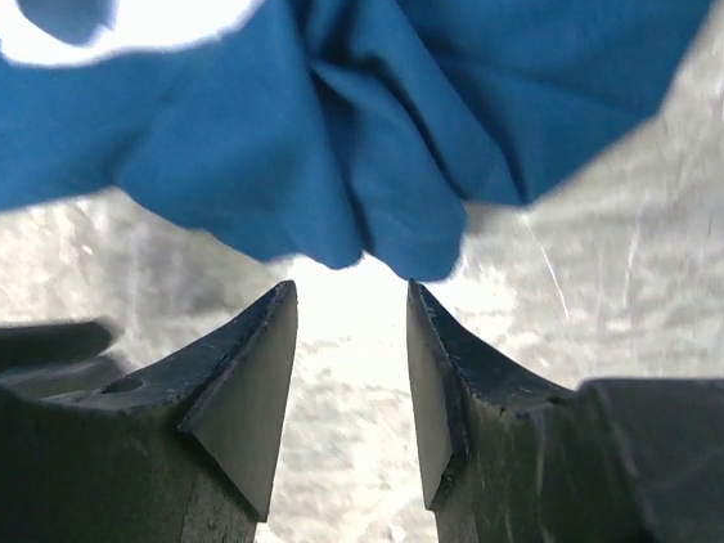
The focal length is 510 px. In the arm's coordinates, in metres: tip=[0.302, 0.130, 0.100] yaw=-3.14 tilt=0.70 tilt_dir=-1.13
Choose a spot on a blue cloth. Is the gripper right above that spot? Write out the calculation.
Blue cloth: at (422, 70)
Going straight down, the gripper lands at: (401, 248)
Error right in the picture ~ 0.007 m
Error up in the picture ~ 0.066 m
Picture right, in the arm's axes = (cos(yaw), sin(yaw)) = (cos(-3.14), sin(-3.14)) = (-1.000, -0.002)
Picture up, in the arm's axes = (-sin(yaw), cos(yaw)) = (0.002, -1.000)
Move = error right * picture right + error up * picture up = 0.007 * (-1.000, -0.002) + 0.066 * (0.002, -1.000) = (-0.007, -0.066) m
Target = tip + move = (0.302, 0.130) + (-0.007, -0.066) = (0.295, 0.064) m
Distance to move = sqrt((-0.007)**2 + (-0.066)**2) = 0.066 m
Lined up (within 0.02 m)? 0.066 >= 0.02, so no
